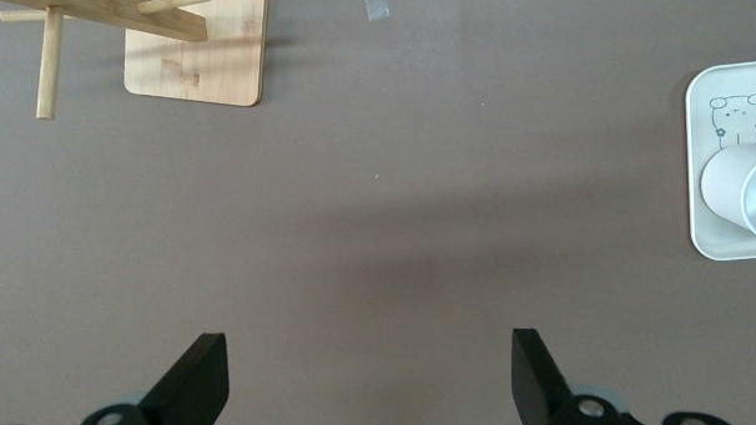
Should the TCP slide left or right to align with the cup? Right.
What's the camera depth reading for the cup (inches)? Around 18.1 inches.
